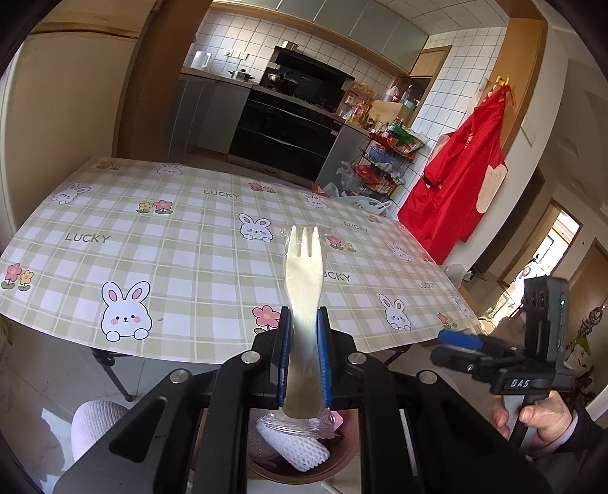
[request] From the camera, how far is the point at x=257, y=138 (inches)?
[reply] 77.3 inches
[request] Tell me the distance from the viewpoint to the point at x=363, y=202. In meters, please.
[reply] 1.524 meters
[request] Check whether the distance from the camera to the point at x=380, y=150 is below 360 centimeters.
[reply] Yes
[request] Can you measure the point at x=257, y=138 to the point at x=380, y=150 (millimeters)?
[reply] 1132 millimeters
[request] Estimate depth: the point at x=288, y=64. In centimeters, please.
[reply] 185.2 centimeters
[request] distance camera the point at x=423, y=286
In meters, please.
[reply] 0.597 meters
